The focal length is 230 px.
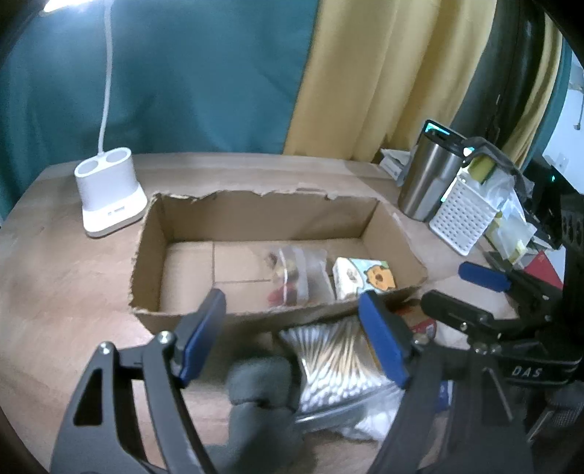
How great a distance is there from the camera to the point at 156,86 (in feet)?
0.898

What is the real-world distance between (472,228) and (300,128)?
0.380 meters

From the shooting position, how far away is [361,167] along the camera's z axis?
1.638 feet

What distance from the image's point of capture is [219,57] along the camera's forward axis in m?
0.271

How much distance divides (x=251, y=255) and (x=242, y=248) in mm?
13

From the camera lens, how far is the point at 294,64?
0.312 metres

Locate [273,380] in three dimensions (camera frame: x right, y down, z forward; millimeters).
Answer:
(-12, 99, 132)

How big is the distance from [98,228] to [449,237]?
21.63 inches

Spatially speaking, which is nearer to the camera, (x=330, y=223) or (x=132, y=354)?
(x=132, y=354)

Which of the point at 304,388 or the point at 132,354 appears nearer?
the point at 132,354

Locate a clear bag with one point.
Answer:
(298,273)

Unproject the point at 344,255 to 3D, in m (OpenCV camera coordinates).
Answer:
(0.066, 0.023, 0.274)

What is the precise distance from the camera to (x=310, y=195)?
236mm

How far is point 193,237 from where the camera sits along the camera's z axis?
232mm

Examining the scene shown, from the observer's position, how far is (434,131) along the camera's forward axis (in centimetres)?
29.4

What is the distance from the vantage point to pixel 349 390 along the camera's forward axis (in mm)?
129

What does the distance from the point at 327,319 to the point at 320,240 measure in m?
0.122

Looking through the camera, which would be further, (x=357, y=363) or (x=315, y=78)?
(x=315, y=78)
